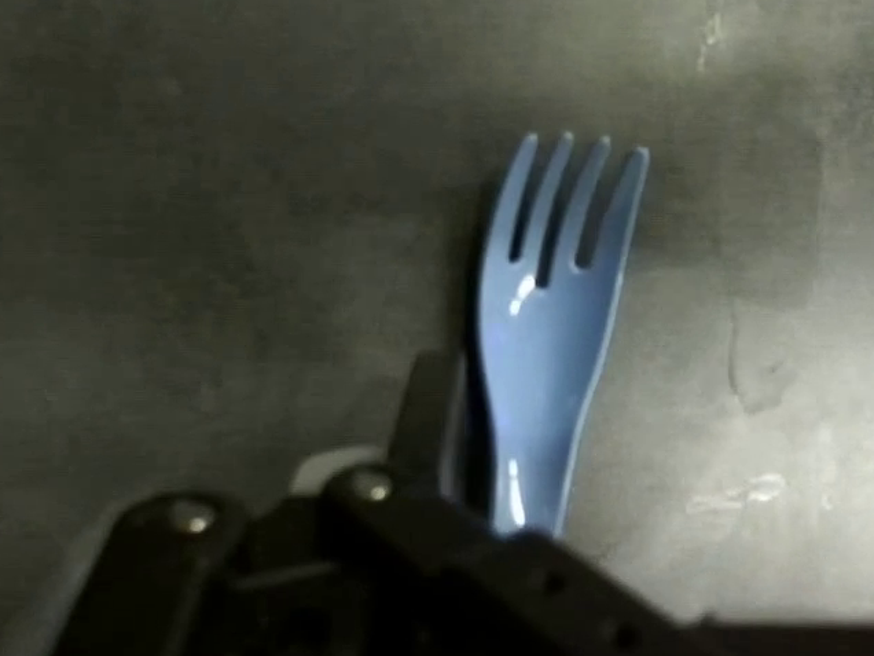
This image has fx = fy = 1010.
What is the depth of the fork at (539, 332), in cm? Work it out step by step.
Real size ≈ 2.6 cm
Edges: (474, 318), (606, 347)
Size in pixels = √((606 - 474)² + (347 - 318)²) = 135 px
Depth = focal length · real size / size in pixels = 1010 · 2.6 / 135 = 19.5 cm
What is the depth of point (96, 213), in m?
0.16
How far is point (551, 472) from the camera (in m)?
0.19
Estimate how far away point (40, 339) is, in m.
0.16
